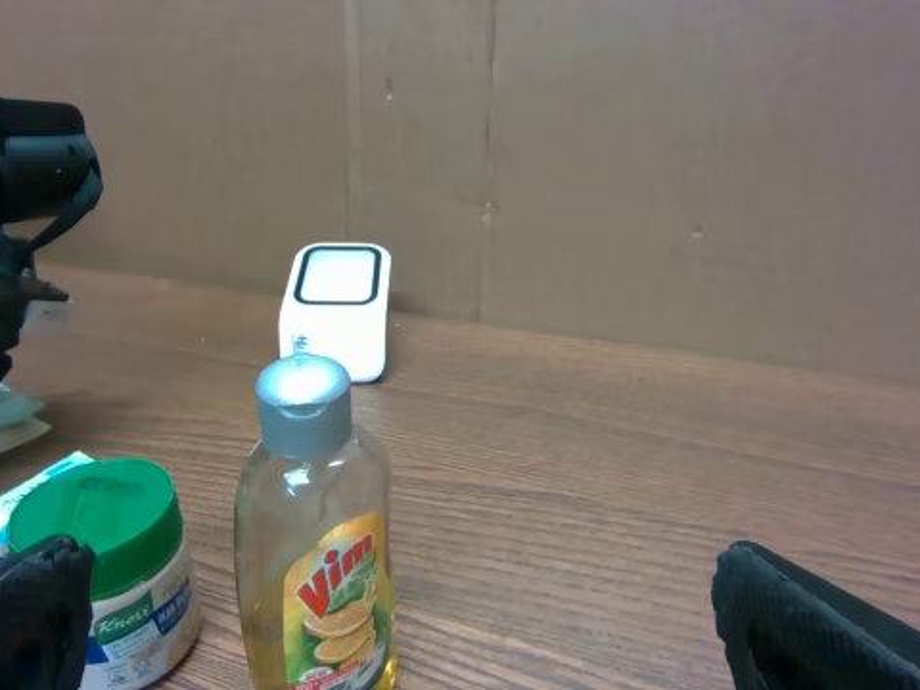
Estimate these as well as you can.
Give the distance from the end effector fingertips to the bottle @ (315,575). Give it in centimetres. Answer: 13.0
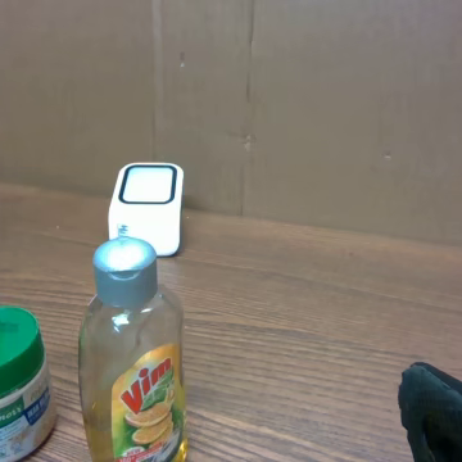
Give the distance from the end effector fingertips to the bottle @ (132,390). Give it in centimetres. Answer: 13.2
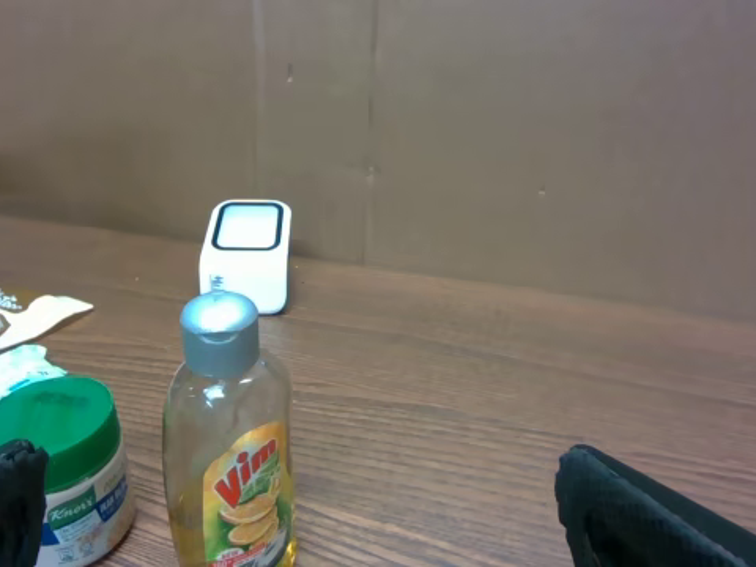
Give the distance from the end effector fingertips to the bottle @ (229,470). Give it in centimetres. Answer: 12.9
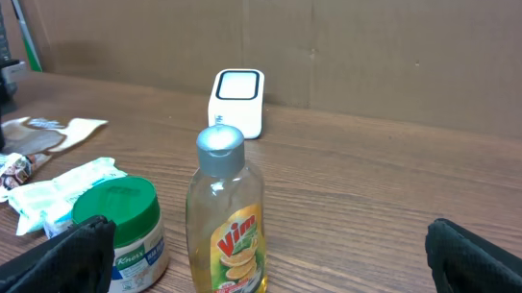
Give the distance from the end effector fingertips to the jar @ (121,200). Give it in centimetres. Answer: 21.6
